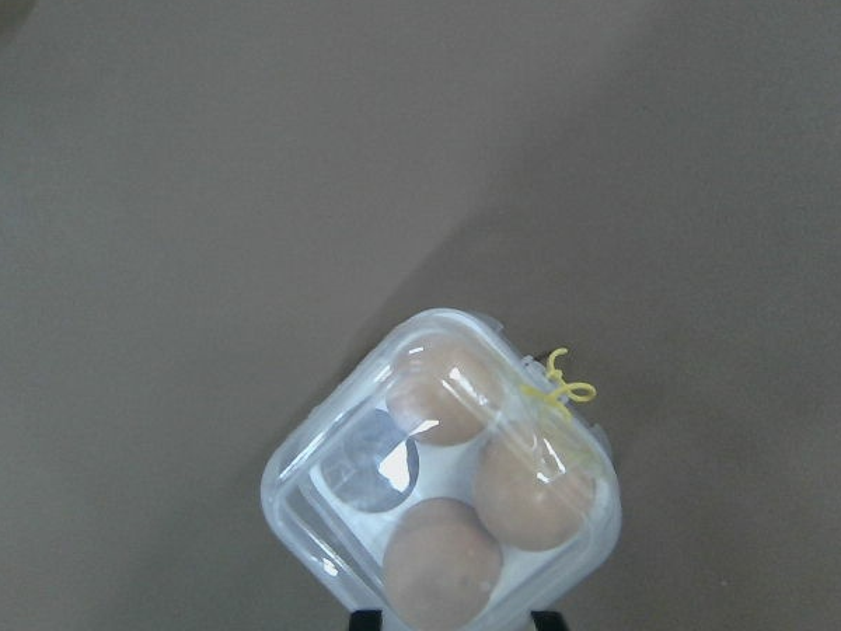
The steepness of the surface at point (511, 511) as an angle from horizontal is 6 deg.
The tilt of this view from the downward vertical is 19 deg.
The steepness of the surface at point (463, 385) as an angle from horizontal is 50 deg.
